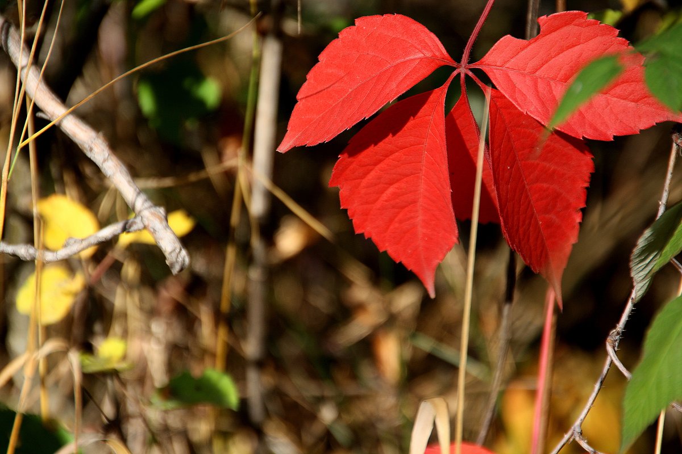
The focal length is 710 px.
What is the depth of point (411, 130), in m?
0.259
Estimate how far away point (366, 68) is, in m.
0.253
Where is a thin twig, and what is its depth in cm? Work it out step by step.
Pixel: (500, 348)
Opposite edges: (481, 445), (512, 250)
Apparent size = sqrt((512 - 481)^2 + (445 - 250)^2) = 197 px
True size: about 8.9 cm
Depth = focal length * true size / apparent size = 710 * 8.9 / 197 = 32.1 cm
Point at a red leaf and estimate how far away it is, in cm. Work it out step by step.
Pixel: (537, 188)
Opposite edges: (497, 89), (560, 304)
Apparent size = sqrt((560 - 497)^2 + (304 - 89)^2) = 224 px
True size: about 8.0 cm
Depth = focal length * true size / apparent size = 710 * 8.0 / 224 = 25.4 cm
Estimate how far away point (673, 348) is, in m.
0.216
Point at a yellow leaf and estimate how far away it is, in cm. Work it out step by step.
Pixel: (174, 223)
Opposite edges: (118, 243), (194, 219)
Apparent size = sqrt((194 - 118)^2 + (243 - 219)^2) = 80 px
True size: about 4.1 cm
Depth = focal length * true size / apparent size = 710 * 4.1 / 80 = 36.4 cm
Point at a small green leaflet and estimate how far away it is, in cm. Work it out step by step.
Pixel: (199, 391)
Opposite edges: (154, 395), (236, 389)
Apparent size = sqrt((236 - 154)^2 + (395 - 389)^2) = 82 px
True size: about 4.1 cm
Depth = focal length * true size / apparent size = 710 * 4.1 / 82 = 35.5 cm
